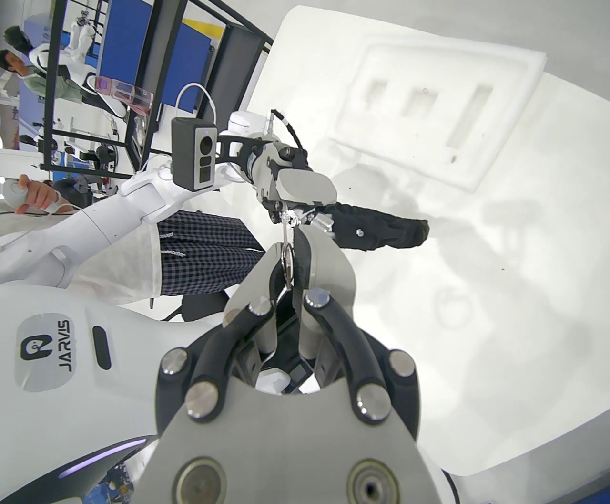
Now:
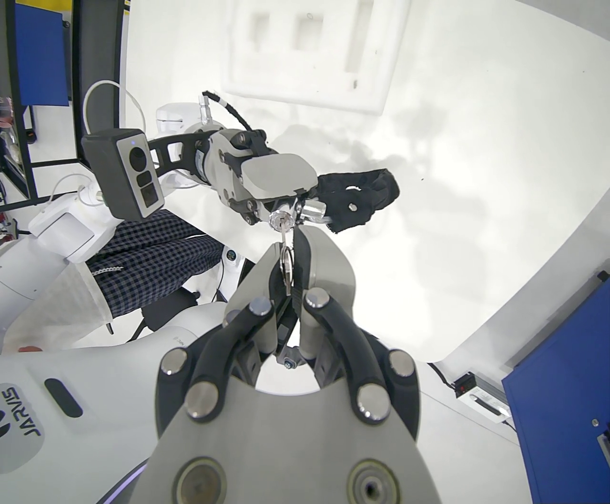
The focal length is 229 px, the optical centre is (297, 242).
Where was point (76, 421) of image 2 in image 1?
[103, 373]
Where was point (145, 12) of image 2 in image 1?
[281, 57]
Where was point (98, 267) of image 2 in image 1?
[167, 247]
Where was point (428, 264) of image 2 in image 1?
[484, 360]
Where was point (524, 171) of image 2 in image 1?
out of view
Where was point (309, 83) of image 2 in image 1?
[407, 147]
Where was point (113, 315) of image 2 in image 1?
[162, 292]
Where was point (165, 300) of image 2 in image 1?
[204, 297]
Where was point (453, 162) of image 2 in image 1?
[540, 260]
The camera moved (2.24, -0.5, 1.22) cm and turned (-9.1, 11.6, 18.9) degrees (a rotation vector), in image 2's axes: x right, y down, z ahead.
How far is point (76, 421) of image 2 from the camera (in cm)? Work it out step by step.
In image 1: (103, 373)
Lens distortion: too large to triangulate
Depth ~ 24.8 cm
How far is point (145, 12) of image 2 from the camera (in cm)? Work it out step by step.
In image 1: (281, 57)
Lens distortion: too large to triangulate
Depth ~ 47.8 cm
